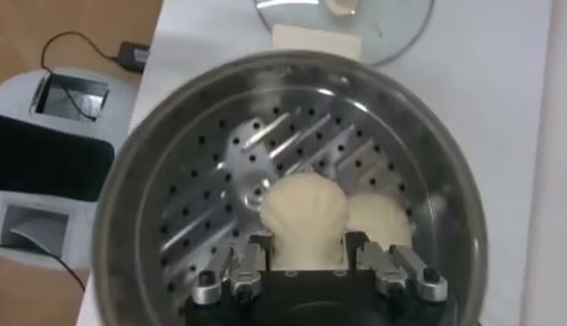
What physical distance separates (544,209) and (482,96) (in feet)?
0.612

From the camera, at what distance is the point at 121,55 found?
123.1 cm

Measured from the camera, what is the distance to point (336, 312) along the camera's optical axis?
0.131 metres

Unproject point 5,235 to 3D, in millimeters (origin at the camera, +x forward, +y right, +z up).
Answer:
(929, -747, -195)

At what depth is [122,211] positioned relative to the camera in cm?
28.4

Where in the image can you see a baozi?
[302, 214]

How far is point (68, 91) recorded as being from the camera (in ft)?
3.409

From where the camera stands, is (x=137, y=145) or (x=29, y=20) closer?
(x=137, y=145)

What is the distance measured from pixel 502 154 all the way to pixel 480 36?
0.608 ft

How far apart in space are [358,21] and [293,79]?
0.858 ft

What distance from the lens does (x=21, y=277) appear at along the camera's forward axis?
1128 mm

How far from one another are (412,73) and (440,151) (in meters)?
0.261

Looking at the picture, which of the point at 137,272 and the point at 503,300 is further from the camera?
the point at 503,300

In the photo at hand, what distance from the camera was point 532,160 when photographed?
1.631ft

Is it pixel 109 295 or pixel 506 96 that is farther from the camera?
pixel 506 96

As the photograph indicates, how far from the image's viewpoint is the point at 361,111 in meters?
0.316

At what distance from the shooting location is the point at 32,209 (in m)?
0.957

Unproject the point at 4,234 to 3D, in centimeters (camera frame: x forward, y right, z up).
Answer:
(92.8, -74.9, -19.2)
